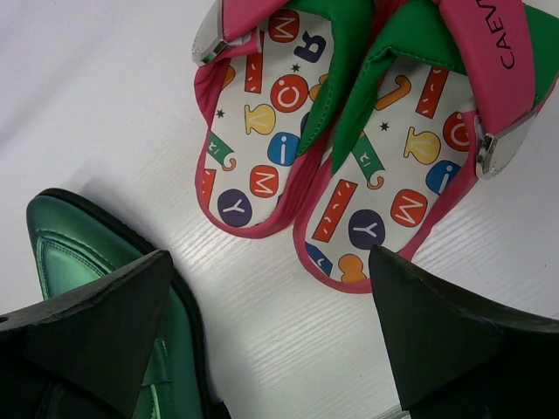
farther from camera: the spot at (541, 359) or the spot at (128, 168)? That would be the spot at (128, 168).
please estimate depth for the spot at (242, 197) I'd say 239 mm.
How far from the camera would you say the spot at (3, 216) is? 327 mm or so.
